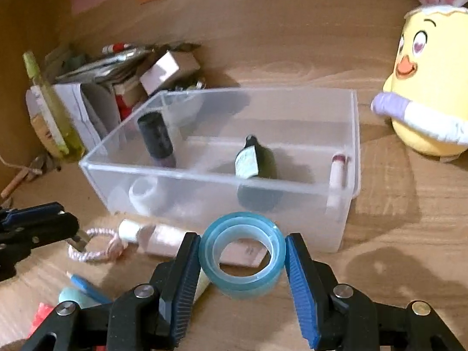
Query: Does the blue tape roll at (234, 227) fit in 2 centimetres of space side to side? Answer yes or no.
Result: no
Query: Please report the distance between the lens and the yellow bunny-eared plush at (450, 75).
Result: around 18.0 centimetres
